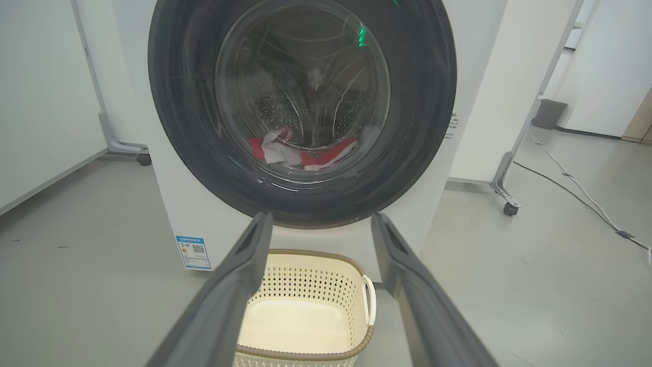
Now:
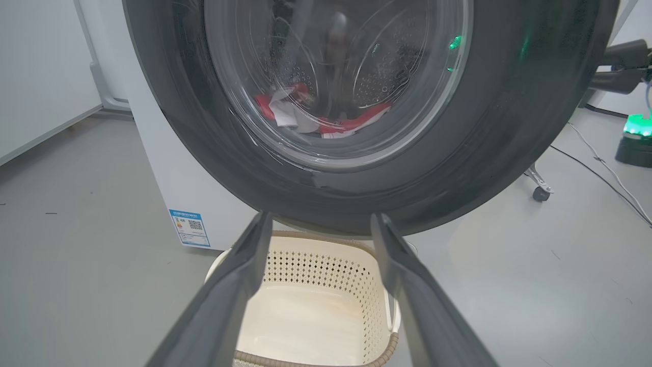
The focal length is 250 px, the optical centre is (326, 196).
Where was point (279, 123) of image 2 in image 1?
[268, 161]
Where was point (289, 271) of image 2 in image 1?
[282, 286]
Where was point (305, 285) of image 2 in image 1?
[296, 299]
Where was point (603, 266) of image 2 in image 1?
[571, 270]
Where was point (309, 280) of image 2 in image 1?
[300, 294]
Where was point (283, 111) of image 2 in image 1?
[272, 150]
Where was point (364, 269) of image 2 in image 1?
[348, 279]
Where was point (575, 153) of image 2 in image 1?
[545, 171]
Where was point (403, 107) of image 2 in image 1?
[366, 142]
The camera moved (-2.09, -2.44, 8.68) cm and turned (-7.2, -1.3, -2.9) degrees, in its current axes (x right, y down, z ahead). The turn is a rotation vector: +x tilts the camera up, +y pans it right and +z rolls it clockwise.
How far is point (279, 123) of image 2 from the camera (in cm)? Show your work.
In image 1: (268, 161)
Lens distortion: small
Without the rotation = (268, 161) rotated by (7.2, 1.3, 2.9) degrees = (275, 126)
Disparity in x = 275 − 279 = -4 px, too small to triangulate
Depth ≈ 38.9 cm
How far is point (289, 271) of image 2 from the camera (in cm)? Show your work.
In image 1: (282, 286)
Lens distortion: small
Without the rotation = (282, 286) rotated by (7.2, 1.3, 2.9) degrees = (286, 250)
Disparity in y = 250 − 271 = -21 px
Pixels from centre = 250 − 196 = 54 px
Depth = (focal length × move down − pixels from centre × move ahead) ÷ disparity = (250 × (-2.44) − 54 × 8.68) ÷ (-21) = (-610 − 468.72) ÷ (-21) = -1078.72 ÷ (-21) = 51.4 cm
